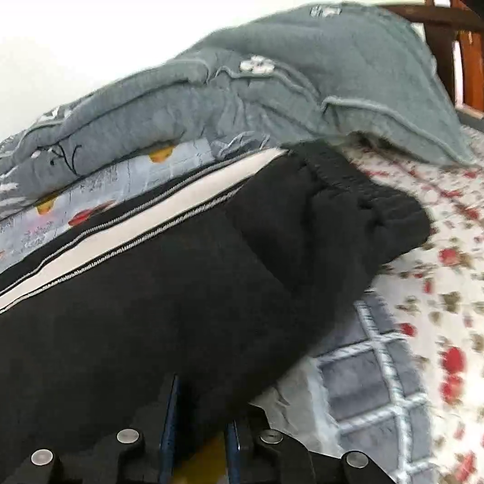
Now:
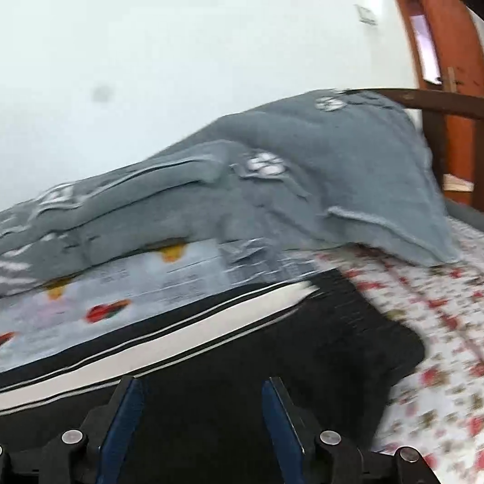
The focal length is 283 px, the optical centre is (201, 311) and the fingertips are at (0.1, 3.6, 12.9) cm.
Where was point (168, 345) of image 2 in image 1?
[126, 230]
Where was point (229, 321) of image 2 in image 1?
[192, 196]
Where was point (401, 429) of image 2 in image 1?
[417, 308]
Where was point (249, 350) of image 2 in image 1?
[215, 224]
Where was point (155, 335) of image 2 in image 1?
[114, 222]
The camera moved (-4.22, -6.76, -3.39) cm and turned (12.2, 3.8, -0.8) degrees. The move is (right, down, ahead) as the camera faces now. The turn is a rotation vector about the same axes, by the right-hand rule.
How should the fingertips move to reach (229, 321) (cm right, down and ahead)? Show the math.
In image 1: (192, 196)
Lens distortion: too large to triangulate
Estimated depth ≈ 27.9 cm
Right of the camera = (x − centre x) × depth / focal length = (229 − 201) × 27.9 / 283 = 2.8 cm
Down from the camera = (y − centre y) × depth / focal length = (321 − 311) × 27.9 / 283 = 1.0 cm
Offset = (right, down, depth) − fingertips = (2.8, 1.0, 27.9) − (0.1, 3.6, 12.9) = (2.7, -2.6, 15.0) cm
Is that point where the fingertips would close? no
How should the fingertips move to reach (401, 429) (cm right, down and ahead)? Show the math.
In image 1: (417, 308)
Lens distortion: too large to triangulate
Estimated depth ≈ 17.1 cm
Right of the camera ≈ 16.2 cm
Down from the camera ≈ 9.6 cm
Offset = (right, down, depth) − fingertips = (16.2, 9.6, 17.1) − (0.1, 3.6, 12.9) = (16.1, 6.0, 4.2) cm
Is that point where the fingertips would close? no
